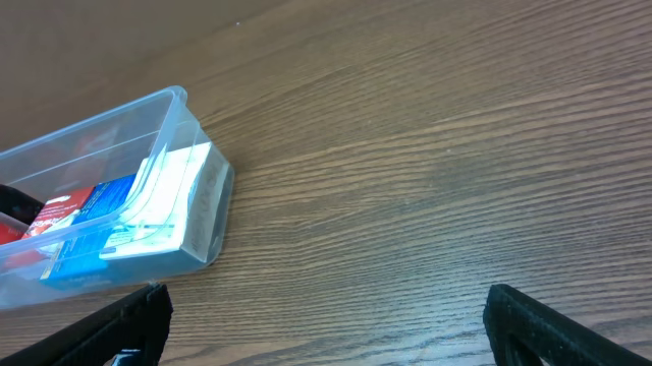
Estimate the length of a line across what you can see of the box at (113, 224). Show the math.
Actual size ≈ 15.6 cm
Opposite edges: (90, 118), (126, 284)
Size in the image = sqrt((126 - 90)^2 + (284 - 118)^2) = 170 px
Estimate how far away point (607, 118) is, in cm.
22.5
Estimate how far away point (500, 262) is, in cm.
19.7
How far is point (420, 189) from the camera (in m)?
0.247
